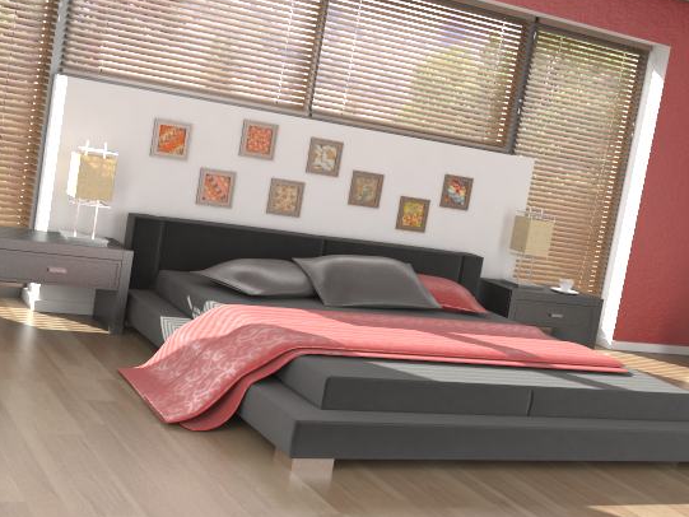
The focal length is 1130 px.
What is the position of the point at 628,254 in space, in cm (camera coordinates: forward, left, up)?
(768, -196, 3)

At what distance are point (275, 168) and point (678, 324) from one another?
11.1ft

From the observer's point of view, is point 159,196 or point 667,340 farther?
point 667,340

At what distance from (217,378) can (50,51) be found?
2.48 metres

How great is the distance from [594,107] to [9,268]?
4031mm

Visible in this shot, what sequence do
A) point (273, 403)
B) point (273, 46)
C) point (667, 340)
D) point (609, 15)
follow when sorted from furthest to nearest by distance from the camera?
1. point (667, 340)
2. point (609, 15)
3. point (273, 46)
4. point (273, 403)

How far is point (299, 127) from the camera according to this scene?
6349mm

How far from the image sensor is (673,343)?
799cm

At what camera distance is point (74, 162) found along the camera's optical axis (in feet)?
18.6

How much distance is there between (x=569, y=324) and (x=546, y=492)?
2836mm

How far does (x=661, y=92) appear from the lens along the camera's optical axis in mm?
7543

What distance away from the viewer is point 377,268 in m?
5.90

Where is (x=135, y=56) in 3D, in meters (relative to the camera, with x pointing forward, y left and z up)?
(6.18, 1.11, 1.08)

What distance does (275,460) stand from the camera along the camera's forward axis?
4023mm

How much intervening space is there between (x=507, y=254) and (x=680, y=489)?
2.83 metres

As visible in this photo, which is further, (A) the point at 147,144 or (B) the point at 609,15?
(B) the point at 609,15

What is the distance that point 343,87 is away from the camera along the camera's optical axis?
267 inches

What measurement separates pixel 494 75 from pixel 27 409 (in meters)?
4.03

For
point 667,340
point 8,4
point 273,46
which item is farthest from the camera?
point 667,340

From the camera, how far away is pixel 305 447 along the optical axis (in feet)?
12.8

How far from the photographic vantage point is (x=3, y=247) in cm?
534

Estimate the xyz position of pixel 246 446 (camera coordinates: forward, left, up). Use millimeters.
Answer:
(4136, 356, -685)

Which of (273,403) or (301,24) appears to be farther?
(301,24)
